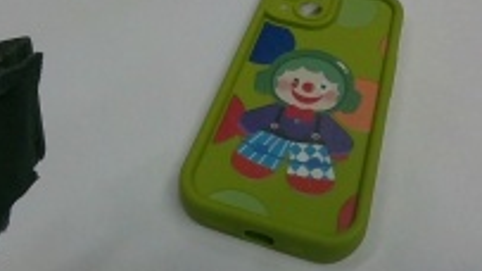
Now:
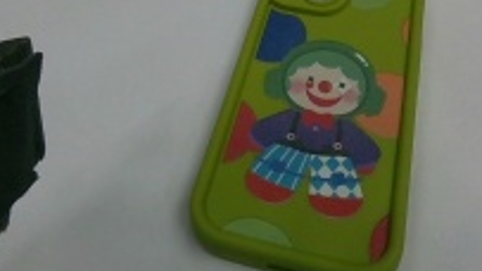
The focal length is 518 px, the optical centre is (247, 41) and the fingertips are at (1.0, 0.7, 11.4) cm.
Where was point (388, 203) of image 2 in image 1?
[357, 185]
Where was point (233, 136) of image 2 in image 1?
[223, 122]
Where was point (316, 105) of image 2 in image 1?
[299, 102]
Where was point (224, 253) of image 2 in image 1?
[206, 219]
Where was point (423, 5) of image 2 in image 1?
[401, 27]
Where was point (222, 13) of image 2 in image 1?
[220, 24]
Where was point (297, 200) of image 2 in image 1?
[276, 178]
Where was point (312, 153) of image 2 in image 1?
[292, 140]
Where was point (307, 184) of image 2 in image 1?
[286, 165]
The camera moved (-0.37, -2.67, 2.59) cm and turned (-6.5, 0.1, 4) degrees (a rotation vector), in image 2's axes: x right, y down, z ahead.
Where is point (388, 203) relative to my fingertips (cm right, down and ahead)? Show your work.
In image 1: (357, 185)
Lens distortion: small
Corrected for the turn = (357, 185) rotated by (6.5, -0.1, -4) degrees = (361, 116)
Parallax in y = 116 − 203 = -87 px
Pixels from centre = 116 − 41 = 75 px
Depth = (focal length × move down − pixels from centre × move ahead) / parallax = (518 × (-2.67) − 75 × 2.59) / (-87) = (-1383.06 − 194.25) / (-87) = -1577.31 / (-87) = 18.1 cm
Right of the camera = (x − centre x) × depth / focal length = (388 − 247) × 18.1 / 518 = 4.9 cm
Down from the camera = (y − centre y) × depth / focal length = (203 − 41) × 18.1 / 518 = 5.7 cm
From the fingertips = (right, down, depth) − fingertips = (4.9, 5.7, 18.1) − (1.0, 0.7, 11.4) = (3.9, 5.0, 6.7) cm
Would the fingertips close on that exact spot? no
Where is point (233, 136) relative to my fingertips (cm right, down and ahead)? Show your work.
In image 1: (223, 122)
Lens distortion: small
Corrected for the turn = (223, 122) rotated by (6.5, -0.1, -4) degrees = (226, 64)
Parallax in y = 64 − 136 = -72 px
Pixels from centre = 64 − 41 = 23 px
Depth = (focal length × move down − pixels from centre × move ahead) / parallax = (518 × (-2.67) − 23 × 2.59) / (-72) = (-1383.06 − 59.57) / (-72) = -1442.63 / (-72) = 20.0 cm
Right of the camera = (x − centre x) × depth / focal length = (233 − 247) × 20.0 / 518 = -0.5 cm
Down from the camera = (y − centre y) × depth / focal length = (136 − 41) × 20.0 / 518 = 3.7 cm
From the fingertips = (right, down, depth) − fingertips = (-0.5, 3.7, 20.0) − (1.0, 0.7, 11.4) = (-1.5, 3.0, 8.6) cm
Would the fingertips close on that exact spot? no
